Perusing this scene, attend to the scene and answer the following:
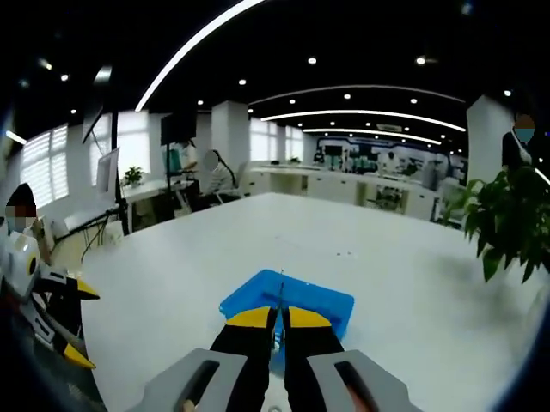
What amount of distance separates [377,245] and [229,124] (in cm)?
431.3

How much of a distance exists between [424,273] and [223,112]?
4655 millimetres

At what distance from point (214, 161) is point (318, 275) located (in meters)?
2.254

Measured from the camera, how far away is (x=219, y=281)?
357mm

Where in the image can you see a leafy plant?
(507,219)

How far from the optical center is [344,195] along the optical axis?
2.563 meters

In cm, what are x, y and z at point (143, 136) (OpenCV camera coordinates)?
(-330.5, -204.1, 321.6)

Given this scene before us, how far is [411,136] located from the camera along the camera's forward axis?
3.989m

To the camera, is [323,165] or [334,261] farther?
[323,165]

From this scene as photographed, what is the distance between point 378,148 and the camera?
4.543 meters

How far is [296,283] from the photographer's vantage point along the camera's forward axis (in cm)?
28.9

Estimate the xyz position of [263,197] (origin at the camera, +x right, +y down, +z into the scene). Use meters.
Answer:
(-0.085, -0.133, 1.102)

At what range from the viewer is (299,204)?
3.109 feet

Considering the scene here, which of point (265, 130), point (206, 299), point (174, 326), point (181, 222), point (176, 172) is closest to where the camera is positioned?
point (174, 326)

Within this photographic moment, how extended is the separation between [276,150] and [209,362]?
613.2 centimetres

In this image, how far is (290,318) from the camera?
87mm

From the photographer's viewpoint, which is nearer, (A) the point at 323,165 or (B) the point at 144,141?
(B) the point at 144,141

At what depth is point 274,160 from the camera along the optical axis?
5.781m
